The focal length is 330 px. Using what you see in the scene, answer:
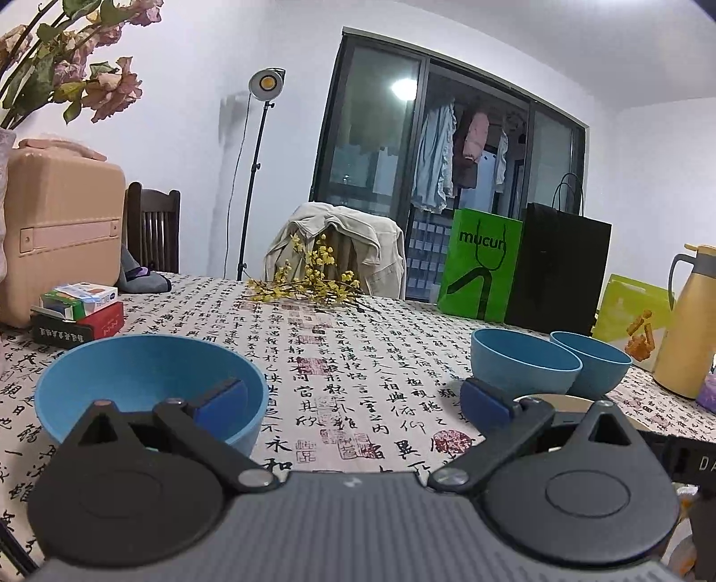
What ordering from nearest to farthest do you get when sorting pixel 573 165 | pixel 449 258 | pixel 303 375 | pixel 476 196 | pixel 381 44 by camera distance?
pixel 303 375, pixel 449 258, pixel 381 44, pixel 573 165, pixel 476 196

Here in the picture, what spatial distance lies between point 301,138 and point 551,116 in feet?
7.512

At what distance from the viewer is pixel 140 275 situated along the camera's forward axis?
2.063 feet

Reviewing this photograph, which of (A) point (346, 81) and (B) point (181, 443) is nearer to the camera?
(B) point (181, 443)

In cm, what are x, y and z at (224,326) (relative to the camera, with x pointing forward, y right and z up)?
(49.9, -20.5, -4.4)

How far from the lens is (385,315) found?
0.733 meters

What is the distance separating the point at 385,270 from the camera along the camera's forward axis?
1.508 metres

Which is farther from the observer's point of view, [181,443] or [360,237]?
[360,237]

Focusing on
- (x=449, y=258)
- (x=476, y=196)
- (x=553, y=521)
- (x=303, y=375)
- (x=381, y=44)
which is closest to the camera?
(x=553, y=521)

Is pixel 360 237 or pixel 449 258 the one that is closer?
pixel 449 258

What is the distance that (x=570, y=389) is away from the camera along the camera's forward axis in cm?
41.6

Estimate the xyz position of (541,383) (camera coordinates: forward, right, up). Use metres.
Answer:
(0.312, 0.201, -0.092)

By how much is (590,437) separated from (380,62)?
2678 mm

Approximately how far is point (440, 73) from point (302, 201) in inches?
63.76

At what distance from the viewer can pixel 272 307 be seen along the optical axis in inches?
25.67

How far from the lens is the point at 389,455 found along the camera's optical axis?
0.860ft

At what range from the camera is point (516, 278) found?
0.820 metres

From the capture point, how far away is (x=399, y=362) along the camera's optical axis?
18.86 inches

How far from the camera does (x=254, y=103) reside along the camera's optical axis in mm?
1721

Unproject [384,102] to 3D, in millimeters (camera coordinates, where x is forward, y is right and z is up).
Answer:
(2152, 219, 1436)

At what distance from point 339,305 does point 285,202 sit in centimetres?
144.0

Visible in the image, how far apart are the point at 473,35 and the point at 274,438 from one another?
3.020 m

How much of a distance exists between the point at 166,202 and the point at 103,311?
916 mm
